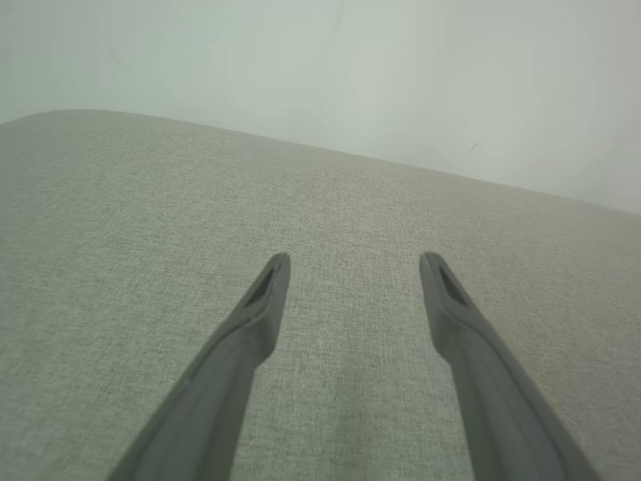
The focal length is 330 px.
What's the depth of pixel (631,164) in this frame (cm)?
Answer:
53.0 cm.
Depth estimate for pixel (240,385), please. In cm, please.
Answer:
7.2 cm.
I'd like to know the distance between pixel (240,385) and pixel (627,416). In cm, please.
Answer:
21.4 cm.
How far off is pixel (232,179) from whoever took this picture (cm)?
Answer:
28.0 cm.
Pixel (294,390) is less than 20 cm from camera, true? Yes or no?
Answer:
Yes.
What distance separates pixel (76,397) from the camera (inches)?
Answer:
5.3 in.
